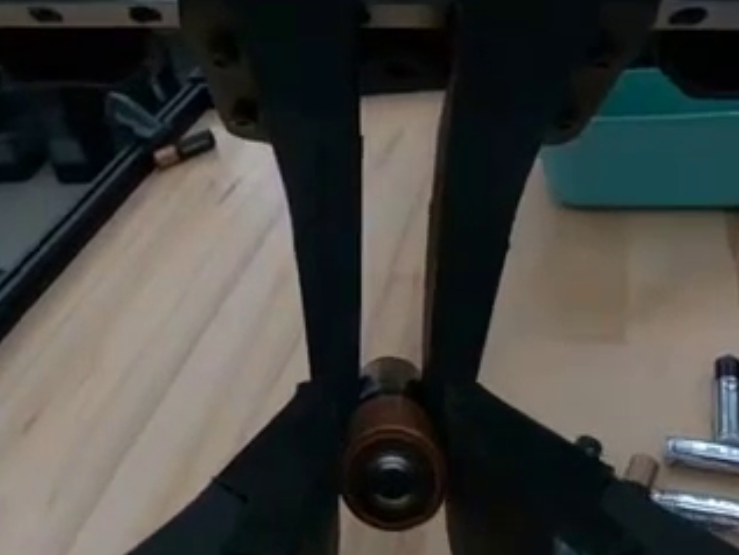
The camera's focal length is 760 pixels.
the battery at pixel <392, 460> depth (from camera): 9.8 cm
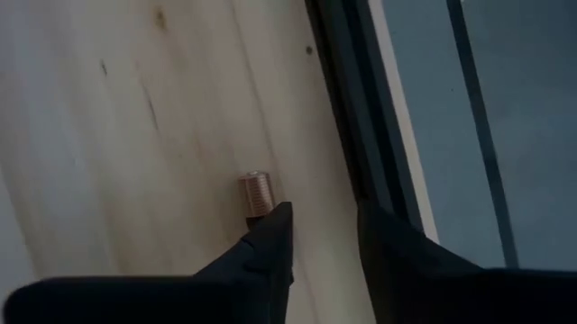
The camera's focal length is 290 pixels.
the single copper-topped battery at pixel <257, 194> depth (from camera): 12.3 cm
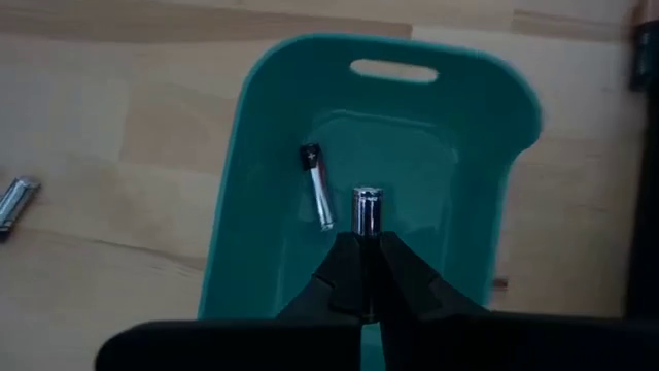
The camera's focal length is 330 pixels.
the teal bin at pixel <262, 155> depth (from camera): 13.9 cm
